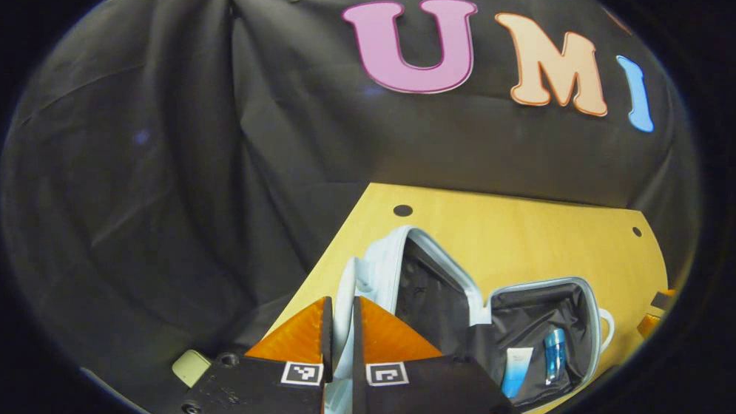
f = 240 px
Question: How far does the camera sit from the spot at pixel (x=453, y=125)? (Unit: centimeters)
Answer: around 55.0cm

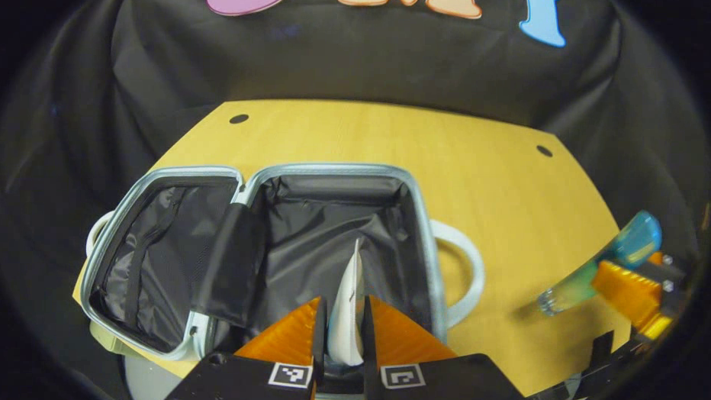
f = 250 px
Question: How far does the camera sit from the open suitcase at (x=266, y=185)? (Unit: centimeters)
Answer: around 33.3cm

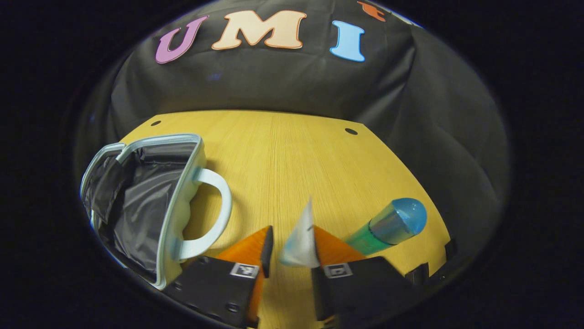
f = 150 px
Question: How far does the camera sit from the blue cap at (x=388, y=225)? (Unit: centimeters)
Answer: around 8.3cm

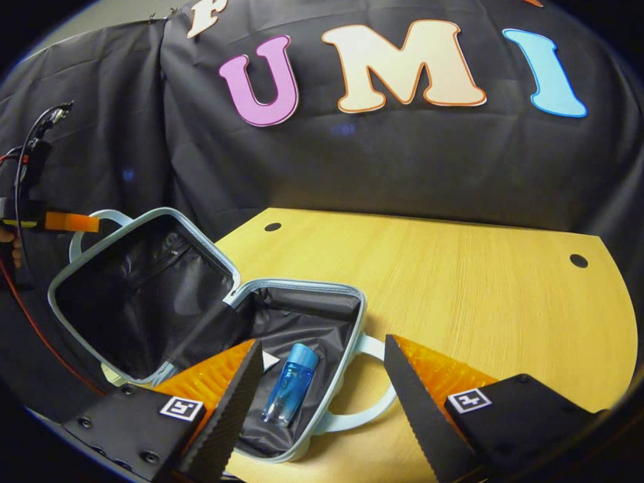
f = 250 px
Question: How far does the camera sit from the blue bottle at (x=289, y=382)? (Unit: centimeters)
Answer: around 28.3cm

